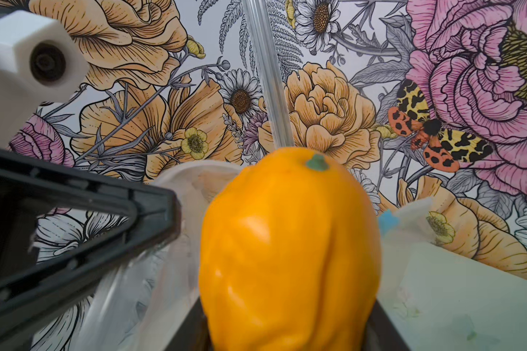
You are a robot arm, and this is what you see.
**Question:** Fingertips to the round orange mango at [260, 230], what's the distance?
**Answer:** 0.045 meters from the fingertips.

